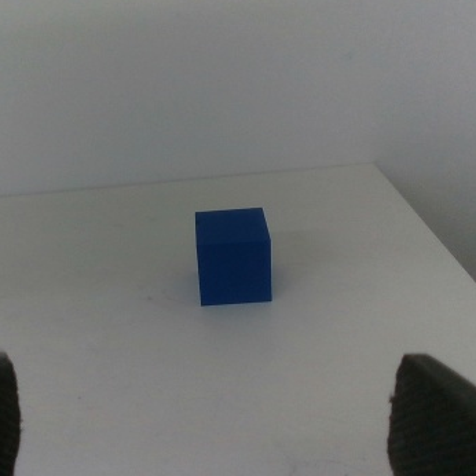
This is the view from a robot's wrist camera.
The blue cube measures 5.2 cm across.
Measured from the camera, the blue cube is 43.1 cm away.
